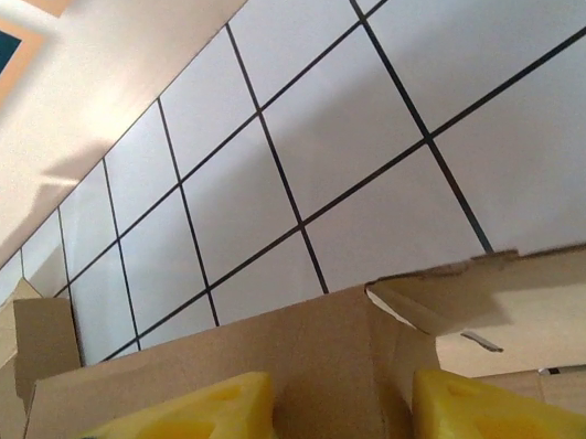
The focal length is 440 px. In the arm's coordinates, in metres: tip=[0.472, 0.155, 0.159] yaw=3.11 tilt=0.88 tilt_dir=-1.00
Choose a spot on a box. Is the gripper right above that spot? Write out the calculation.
Box: at (342, 394)
Spot straight below the gripper: (341, 393)
Offset right in the image ~ 0.007 m
Offset up in the image ~ 0.001 m
Image right, in the arm's axes = (cos(yaw), sin(yaw)) = (cos(3.11), sin(3.11)) = (-1.000, 0.032)
Image up, in the arm's axes = (-sin(yaw), cos(yaw)) = (-0.032, -1.000)
Move = offset right * image right + offset up * image up = 0.007 * (-1.000, 0.032) + 0.001 * (-0.032, -1.000) = (-0.007, -0.001) m
New position = tip + move = (0.472, 0.155) + (-0.007, -0.001) = (0.465, 0.154) m
Length of the move = sqrt((-0.007)**2 + (-0.001)**2) = 0.007 m
Lined up (within 0.02 m)? 0.007 < 0.02, so yes
